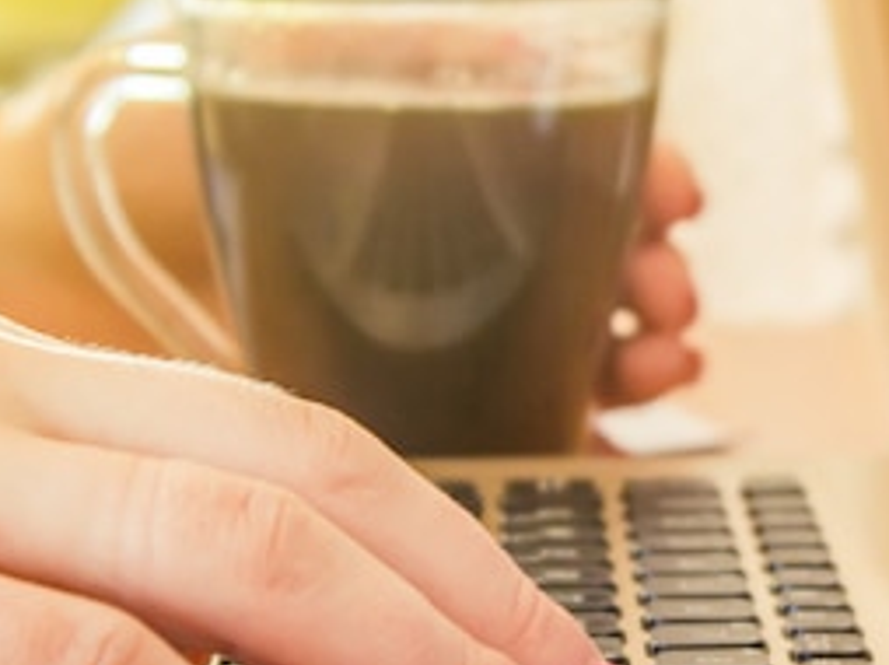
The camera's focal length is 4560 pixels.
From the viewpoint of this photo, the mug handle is 750 mm away.
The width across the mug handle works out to 28 mm.
